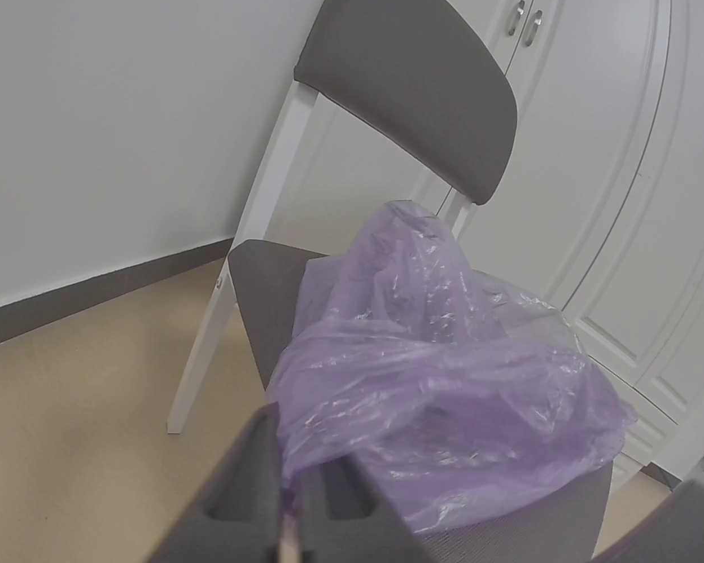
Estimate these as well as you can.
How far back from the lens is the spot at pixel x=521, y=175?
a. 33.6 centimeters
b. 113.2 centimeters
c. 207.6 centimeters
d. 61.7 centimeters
d
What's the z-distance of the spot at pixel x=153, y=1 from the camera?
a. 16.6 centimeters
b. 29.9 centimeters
b
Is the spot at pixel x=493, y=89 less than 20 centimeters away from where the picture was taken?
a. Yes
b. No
b
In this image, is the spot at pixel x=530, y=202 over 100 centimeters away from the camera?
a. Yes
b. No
b
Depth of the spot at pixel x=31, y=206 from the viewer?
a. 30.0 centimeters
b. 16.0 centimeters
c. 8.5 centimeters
a
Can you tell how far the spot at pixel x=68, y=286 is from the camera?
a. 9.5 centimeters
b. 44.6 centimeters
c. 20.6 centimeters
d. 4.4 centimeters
b
